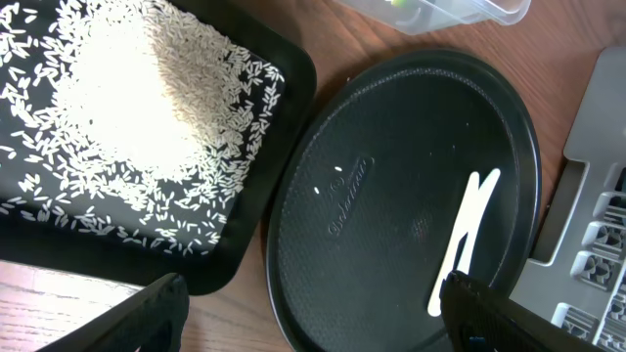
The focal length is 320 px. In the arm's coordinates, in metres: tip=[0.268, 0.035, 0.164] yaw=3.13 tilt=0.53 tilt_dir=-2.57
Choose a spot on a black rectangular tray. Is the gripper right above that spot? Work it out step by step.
Black rectangular tray: at (37, 244)
Spot straight below the gripper: (216, 184)
Error right in the picture ≈ -0.113 m
Error up in the picture ≈ -0.028 m
Picture right, in the arm's axes = (cos(yaw), sin(yaw)) = (cos(3.13), sin(3.13)) = (-1.000, 0.012)
Picture up, in the arm's axes = (-sin(yaw), cos(yaw)) = (-0.012, -1.000)
Move = error right · picture right + error up · picture up = -0.113 · (-1.000, 0.012) + (-0.028) · (-0.012, -1.000) = (0.113, 0.027) m
Goal = tip + move = (0.268, 0.035) + (0.113, 0.027) = (0.381, 0.062) m
Distance to move = √(0.113² + 0.027²) = 0.116 m
Lined up (within 0.02 m)? 0.116 ≥ 0.02, so no
